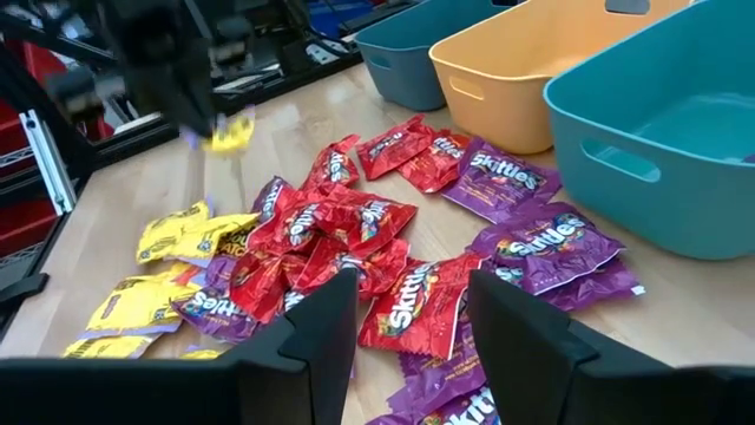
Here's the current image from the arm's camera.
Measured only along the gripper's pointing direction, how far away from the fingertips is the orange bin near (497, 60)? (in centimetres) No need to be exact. 34 cm
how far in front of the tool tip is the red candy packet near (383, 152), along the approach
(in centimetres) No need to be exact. 27 cm
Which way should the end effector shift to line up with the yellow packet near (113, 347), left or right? Left
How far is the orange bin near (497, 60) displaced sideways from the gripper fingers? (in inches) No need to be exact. Right by 4 in
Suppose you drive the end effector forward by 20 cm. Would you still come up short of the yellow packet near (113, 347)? No
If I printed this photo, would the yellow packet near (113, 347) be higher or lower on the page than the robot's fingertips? Lower
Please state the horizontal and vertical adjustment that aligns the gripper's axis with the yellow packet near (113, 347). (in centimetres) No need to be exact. Left by 20 cm and down by 13 cm
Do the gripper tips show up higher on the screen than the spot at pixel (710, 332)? Yes
